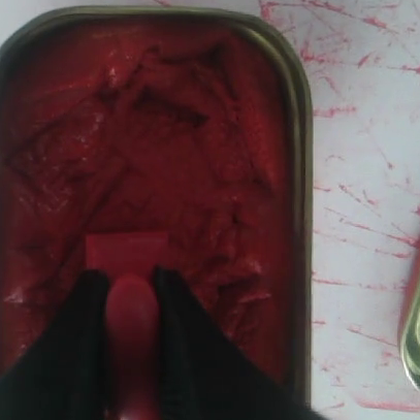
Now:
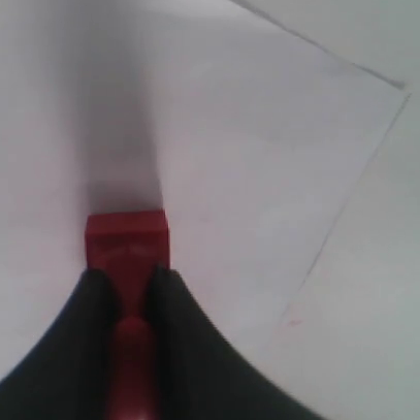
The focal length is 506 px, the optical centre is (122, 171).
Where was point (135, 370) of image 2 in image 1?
moved
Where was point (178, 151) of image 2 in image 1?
out of view
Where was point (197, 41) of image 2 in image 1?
out of view
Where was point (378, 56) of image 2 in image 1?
out of view
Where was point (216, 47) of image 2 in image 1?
out of view
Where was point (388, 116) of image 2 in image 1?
out of view
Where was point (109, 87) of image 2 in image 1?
out of view
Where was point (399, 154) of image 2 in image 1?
out of view
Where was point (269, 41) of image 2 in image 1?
out of view
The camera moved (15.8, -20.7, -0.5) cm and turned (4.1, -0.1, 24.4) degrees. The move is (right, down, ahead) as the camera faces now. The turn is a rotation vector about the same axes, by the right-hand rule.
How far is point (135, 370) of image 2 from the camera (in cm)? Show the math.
Same point in image 1: it moved, so can't triangulate
Depth by eye ≈ 10.2 cm
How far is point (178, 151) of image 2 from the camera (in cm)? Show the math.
Same point in image 1: out of view, so can't triangulate
Depth by eye ≈ 13.5 cm
